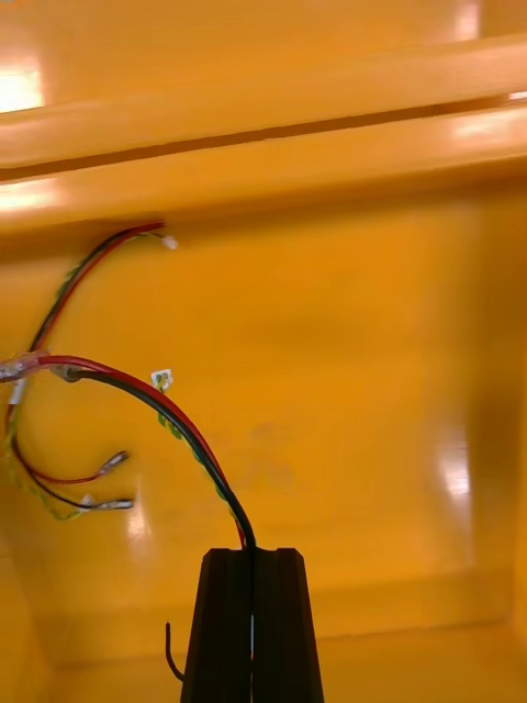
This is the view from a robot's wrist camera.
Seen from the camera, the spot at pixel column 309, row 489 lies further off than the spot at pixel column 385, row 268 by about 0.037 m.
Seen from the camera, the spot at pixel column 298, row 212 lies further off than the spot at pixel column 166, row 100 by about 0.071 m.
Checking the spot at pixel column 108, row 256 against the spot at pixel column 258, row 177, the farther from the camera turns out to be the spot at pixel column 108, row 256.
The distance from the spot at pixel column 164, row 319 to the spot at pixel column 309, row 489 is 0.123 m.
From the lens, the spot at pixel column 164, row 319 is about 0.211 m away.
